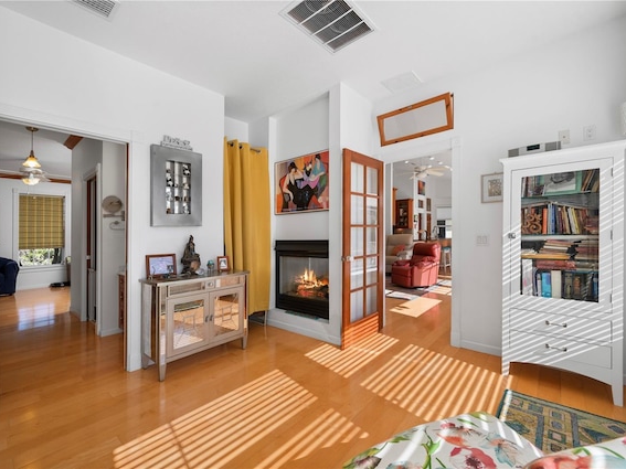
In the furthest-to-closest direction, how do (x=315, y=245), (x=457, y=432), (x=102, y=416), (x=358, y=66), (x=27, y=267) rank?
(x=27, y=267) → (x=315, y=245) → (x=358, y=66) → (x=102, y=416) → (x=457, y=432)

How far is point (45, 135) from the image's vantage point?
434 cm

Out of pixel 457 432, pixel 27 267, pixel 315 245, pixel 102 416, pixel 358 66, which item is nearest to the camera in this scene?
pixel 457 432

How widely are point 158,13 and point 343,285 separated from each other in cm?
281

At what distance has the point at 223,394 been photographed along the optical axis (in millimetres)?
2304

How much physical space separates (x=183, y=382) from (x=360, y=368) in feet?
5.00

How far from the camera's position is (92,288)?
4144mm

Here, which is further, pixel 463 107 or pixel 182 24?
pixel 463 107

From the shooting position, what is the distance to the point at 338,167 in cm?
332

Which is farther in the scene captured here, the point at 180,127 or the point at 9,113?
the point at 180,127

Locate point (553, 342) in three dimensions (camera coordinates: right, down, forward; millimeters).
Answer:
(1860, 837, 2320)

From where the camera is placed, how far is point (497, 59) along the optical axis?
9.33 ft

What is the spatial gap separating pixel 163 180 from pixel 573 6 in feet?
11.9

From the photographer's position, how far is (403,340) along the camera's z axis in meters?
3.41

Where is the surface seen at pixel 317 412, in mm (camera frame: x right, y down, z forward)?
(29, 1219, 2066)

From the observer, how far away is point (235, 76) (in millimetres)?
3108

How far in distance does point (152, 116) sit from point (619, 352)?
4.25m

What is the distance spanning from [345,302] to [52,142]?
5.49m

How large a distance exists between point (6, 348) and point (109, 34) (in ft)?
10.9

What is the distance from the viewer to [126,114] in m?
2.75

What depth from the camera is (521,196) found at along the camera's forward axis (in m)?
2.50

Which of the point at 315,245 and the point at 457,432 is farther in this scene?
the point at 315,245

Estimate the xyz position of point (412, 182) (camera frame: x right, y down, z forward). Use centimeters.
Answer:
(306, -160, 927)
